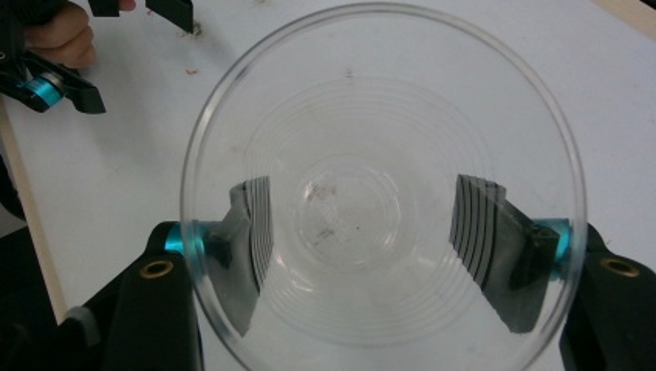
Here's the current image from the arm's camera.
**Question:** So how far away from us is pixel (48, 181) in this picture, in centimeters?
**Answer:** 25

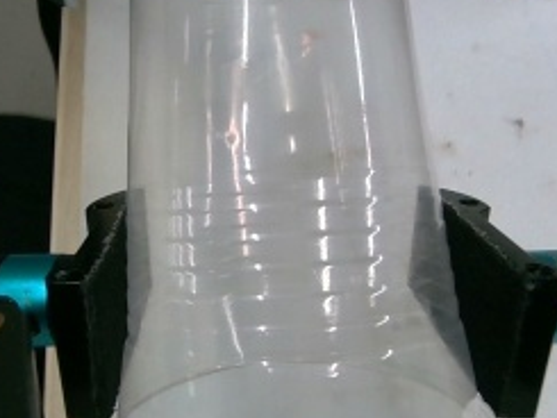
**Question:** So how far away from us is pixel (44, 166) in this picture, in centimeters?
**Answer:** 43

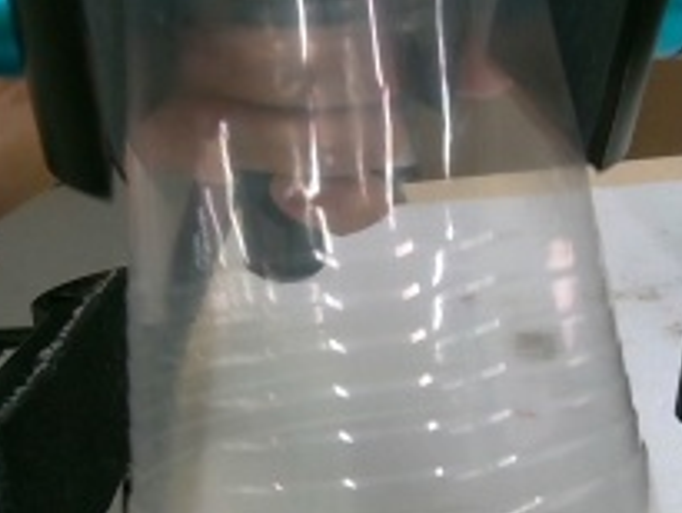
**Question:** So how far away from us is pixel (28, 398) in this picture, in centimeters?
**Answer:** 7

